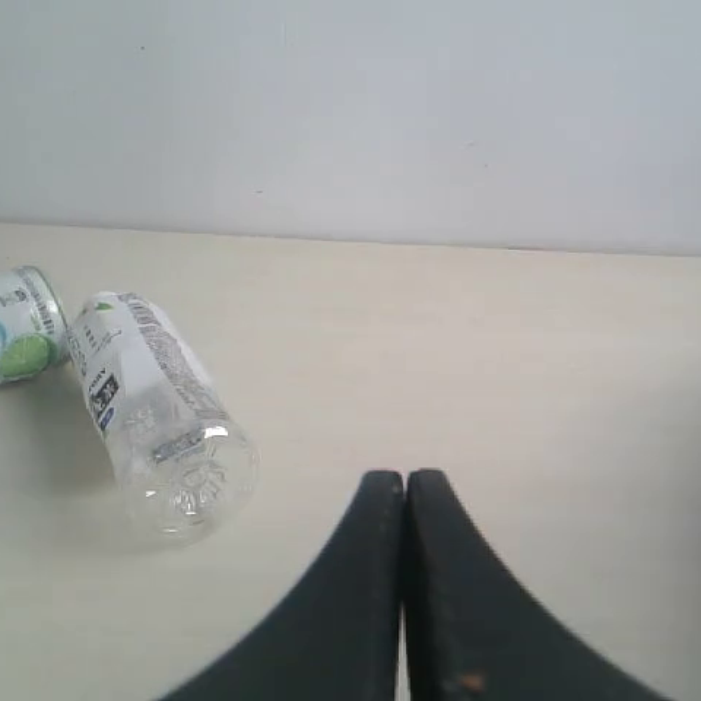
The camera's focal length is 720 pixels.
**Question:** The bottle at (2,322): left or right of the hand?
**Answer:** left

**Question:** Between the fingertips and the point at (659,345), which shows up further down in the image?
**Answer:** the fingertips

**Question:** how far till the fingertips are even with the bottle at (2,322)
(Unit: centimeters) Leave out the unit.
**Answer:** 32.5

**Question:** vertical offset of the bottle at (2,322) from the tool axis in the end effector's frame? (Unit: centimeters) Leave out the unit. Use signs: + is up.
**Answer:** -8.5

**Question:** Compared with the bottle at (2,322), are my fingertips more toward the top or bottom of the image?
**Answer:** bottom

